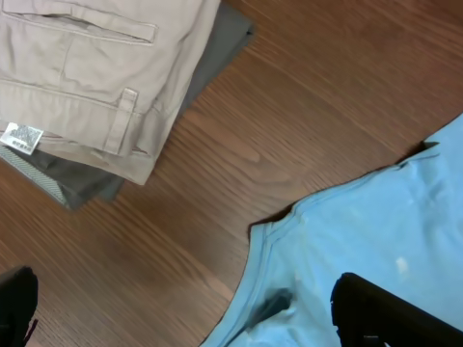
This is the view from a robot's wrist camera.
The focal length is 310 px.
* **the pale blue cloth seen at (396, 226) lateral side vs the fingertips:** Right
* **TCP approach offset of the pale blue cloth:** 0.184 meters
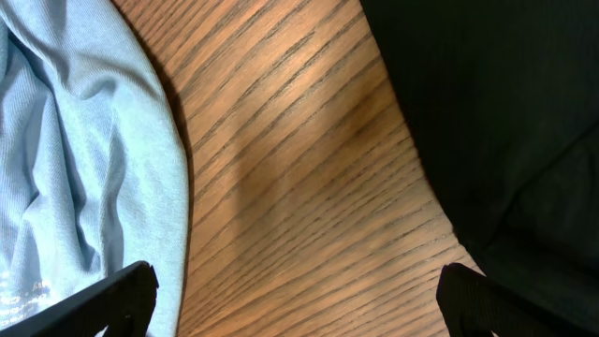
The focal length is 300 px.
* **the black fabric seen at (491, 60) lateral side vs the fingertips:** Right
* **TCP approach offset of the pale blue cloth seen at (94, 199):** 0.080 meters
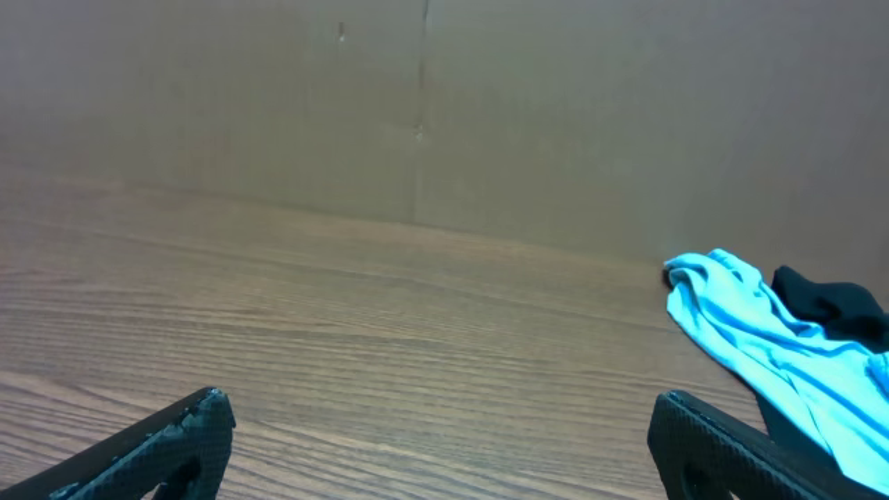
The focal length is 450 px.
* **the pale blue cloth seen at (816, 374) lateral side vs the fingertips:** Right
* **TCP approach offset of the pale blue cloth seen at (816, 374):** 0.233 meters
